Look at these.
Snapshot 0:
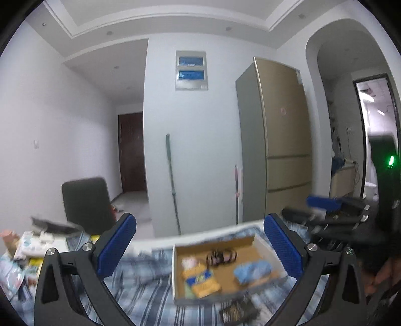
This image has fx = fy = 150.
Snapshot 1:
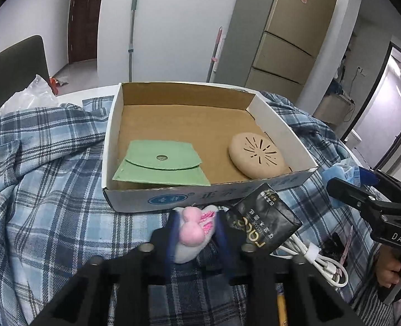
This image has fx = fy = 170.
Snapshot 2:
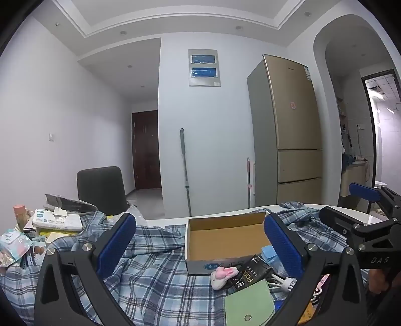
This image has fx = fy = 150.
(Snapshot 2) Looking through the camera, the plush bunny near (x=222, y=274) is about 0.21 metres away.
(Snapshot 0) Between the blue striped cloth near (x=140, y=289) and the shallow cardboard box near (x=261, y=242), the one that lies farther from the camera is the shallow cardboard box.
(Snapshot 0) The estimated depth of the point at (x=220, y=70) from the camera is 1.40 metres.
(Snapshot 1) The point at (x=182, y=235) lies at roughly 0.11 metres from the camera.
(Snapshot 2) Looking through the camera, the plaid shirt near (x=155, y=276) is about 0.23 metres away.
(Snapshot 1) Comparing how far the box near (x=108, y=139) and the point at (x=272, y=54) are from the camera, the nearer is the box near (x=108, y=139).
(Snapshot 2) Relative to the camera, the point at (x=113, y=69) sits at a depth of 1.88 metres.
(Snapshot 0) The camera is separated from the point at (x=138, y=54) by 1.56 metres.
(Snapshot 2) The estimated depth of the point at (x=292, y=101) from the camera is 0.99 metres.
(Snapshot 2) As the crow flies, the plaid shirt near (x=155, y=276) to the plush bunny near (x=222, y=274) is 0.12 metres.
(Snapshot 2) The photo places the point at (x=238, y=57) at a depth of 1.40 metres.
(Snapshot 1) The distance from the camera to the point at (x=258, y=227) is 0.11 metres.
